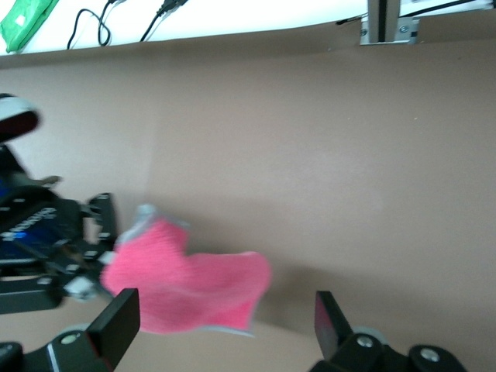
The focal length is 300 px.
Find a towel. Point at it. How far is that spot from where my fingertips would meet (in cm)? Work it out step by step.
Where the fingertips would meet: at (230, 296), depth ≈ 16.4 cm
Towel: at (185, 283), depth ≈ 27.5 cm
Ahead = object depth - fingertip depth = 27.5 - 16.4 = 11.1 cm
Right of the fingertips ≈ -4.8 cm
Down from the fingertips ≈ 2.9 cm
Straight-line distance = √(ahead² + right² + down²) = √(11.1² + (-4.8)² + 2.9²) = 12.4 cm
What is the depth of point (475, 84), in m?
0.42
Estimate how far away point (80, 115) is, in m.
0.74
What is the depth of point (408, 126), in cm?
44.8
